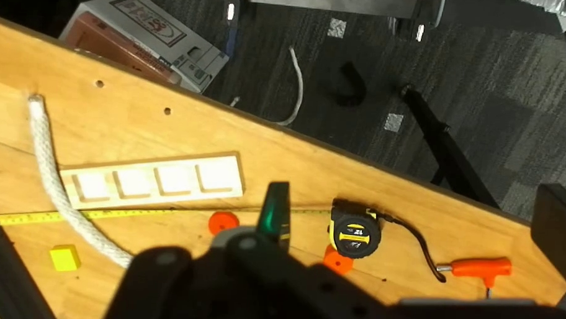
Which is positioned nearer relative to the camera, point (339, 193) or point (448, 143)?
point (339, 193)

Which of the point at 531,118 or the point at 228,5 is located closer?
the point at 228,5

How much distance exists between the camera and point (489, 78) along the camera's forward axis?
1367 mm

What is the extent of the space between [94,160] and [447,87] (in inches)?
44.55

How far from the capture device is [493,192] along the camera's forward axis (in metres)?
1.523

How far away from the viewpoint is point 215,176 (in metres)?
0.570

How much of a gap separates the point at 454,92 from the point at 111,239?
1134 mm

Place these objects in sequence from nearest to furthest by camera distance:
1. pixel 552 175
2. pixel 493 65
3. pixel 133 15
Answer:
1. pixel 133 15
2. pixel 493 65
3. pixel 552 175

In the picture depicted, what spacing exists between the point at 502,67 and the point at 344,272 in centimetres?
104.9

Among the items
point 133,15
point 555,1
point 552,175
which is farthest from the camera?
point 552,175

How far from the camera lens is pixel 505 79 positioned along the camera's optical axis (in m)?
1.361

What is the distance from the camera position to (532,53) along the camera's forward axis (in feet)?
4.321

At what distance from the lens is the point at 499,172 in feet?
4.887

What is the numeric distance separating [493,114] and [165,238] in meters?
1.174

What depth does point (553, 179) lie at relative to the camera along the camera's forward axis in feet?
4.827

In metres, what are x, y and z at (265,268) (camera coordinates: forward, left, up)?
(0.106, 0.004, -0.025)

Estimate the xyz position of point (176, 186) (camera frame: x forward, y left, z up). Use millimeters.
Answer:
(584, 131, -33)

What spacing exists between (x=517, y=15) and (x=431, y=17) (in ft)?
0.395

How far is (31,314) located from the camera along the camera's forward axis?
2.228ft

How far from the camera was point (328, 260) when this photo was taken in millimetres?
594

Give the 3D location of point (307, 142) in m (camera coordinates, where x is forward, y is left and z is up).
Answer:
(0.538, -0.030, 0.021)

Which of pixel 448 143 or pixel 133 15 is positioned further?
pixel 133 15

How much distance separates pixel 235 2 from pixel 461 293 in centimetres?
47.1
